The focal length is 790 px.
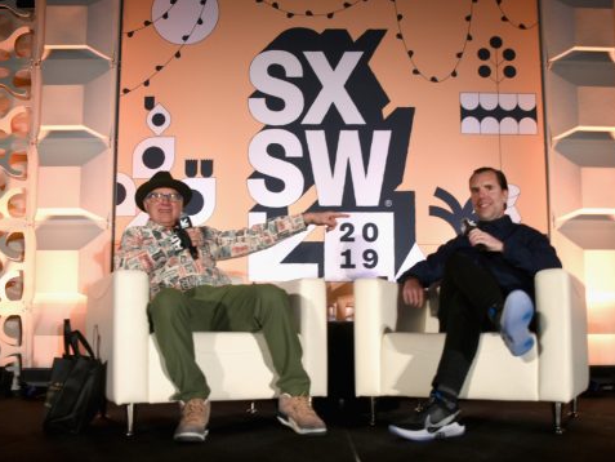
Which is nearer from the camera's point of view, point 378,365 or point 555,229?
point 378,365

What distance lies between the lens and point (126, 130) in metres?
4.99

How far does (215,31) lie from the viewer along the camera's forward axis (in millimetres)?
5067

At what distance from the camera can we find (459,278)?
293cm

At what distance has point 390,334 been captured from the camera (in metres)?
3.23

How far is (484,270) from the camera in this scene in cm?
289

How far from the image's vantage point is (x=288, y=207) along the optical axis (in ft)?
16.1

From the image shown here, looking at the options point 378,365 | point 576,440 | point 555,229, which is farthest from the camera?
point 555,229

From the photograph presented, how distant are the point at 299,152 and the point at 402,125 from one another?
68cm

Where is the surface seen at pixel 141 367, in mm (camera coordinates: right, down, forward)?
(-628, 515, 2999)

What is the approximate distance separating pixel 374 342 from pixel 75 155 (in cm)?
251

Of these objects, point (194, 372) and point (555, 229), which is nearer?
point (194, 372)

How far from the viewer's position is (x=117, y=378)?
2962 millimetres

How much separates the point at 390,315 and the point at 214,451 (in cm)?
110

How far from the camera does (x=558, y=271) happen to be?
292 centimetres

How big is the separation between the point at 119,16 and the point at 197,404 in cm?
298

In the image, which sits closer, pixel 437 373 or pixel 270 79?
pixel 437 373

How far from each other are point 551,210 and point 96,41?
2.99 m

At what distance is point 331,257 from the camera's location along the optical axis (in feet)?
15.9

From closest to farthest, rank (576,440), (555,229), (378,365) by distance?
(576,440) < (378,365) < (555,229)

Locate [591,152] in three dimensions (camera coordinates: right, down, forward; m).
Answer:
(1.74, -0.48, 4.78)

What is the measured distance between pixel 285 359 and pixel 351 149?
2.15 m

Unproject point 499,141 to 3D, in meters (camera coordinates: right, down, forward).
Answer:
(1.22, -0.57, 4.94)
